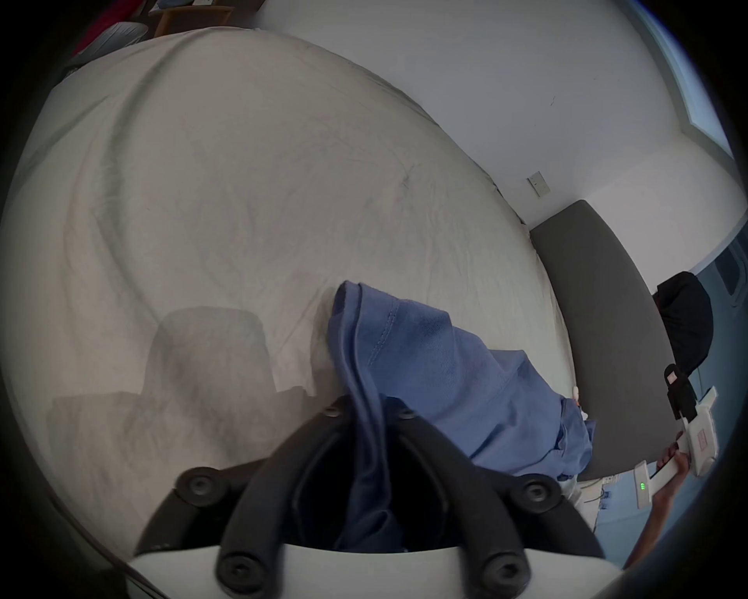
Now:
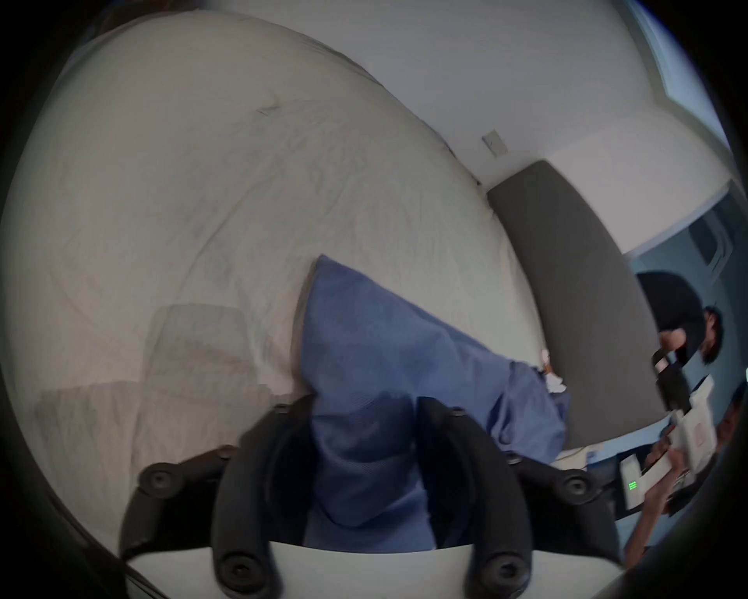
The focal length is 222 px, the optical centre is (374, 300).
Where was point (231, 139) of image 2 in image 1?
[400, 216]
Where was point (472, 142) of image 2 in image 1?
[518, 183]
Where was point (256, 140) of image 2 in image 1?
[414, 219]
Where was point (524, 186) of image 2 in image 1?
[564, 226]
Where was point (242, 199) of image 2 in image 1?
[429, 280]
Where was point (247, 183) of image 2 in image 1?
[427, 266]
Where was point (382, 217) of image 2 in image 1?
[487, 286]
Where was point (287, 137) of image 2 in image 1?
[427, 214]
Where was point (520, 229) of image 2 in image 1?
[559, 269]
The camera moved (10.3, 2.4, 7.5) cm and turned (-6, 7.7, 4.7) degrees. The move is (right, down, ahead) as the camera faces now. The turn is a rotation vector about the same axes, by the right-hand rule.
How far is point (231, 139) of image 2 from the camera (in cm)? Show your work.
Match in image 1: (400, 216)
Lens distortion: too large to triangulate
Depth ≈ 11.9 cm
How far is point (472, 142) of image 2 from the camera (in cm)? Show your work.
Match in image 1: (518, 183)
Lens distortion: too large to triangulate
Depth ≈ 100.4 cm
